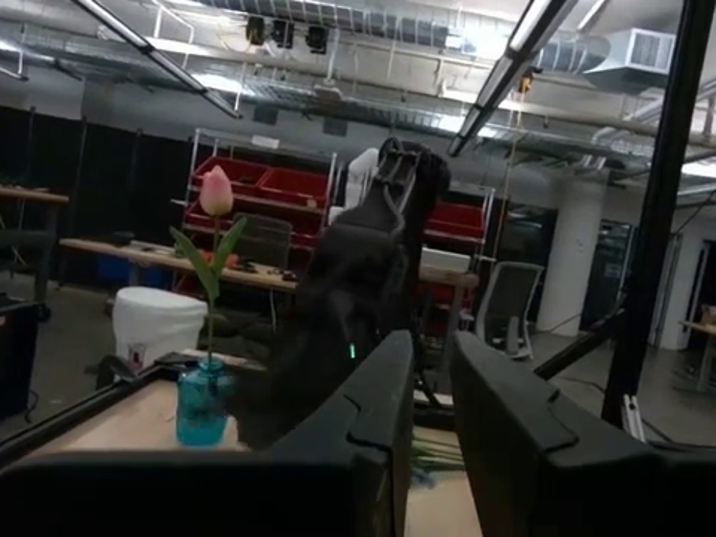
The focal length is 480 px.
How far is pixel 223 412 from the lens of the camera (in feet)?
1.986

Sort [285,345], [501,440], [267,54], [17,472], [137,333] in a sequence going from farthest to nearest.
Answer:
[267,54]
[137,333]
[285,345]
[501,440]
[17,472]

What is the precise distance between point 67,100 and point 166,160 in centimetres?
128.5

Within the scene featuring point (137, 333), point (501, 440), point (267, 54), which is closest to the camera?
point (501, 440)

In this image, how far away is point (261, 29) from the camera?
384.8cm

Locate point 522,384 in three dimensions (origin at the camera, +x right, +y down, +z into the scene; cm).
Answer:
(2.7, 1.9, 7.7)

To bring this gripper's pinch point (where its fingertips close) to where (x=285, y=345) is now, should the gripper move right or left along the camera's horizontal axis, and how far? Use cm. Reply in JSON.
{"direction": "left", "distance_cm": 7.1}

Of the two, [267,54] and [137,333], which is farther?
[267,54]

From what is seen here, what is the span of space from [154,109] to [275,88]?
4.167 ft

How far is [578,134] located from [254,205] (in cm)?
284.6

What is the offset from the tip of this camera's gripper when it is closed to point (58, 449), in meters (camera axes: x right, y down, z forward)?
(-0.340, 0.176, 0.432)

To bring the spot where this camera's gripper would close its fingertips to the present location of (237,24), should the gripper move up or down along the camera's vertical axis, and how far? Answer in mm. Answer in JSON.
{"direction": "up", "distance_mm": 1983}

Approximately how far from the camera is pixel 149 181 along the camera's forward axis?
437.2cm

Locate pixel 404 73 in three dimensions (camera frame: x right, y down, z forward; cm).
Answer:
(39.4, -161.6, 399.7)

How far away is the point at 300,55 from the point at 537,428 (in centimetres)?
429.9

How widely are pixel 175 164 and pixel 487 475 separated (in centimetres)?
469.3

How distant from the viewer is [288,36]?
12.720 ft

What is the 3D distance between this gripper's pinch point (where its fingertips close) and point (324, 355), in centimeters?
24.9

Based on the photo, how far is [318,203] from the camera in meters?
3.567

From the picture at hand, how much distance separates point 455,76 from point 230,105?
213.1 cm

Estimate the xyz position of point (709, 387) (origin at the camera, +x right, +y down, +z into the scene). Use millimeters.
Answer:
(3052, 1033, 3938)

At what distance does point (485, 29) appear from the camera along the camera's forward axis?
3.159 meters

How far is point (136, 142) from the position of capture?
442.3 centimetres

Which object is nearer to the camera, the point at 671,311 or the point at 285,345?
the point at 285,345

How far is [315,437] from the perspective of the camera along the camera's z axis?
6.3cm

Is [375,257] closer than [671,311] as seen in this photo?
Yes

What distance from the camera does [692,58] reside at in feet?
2.139
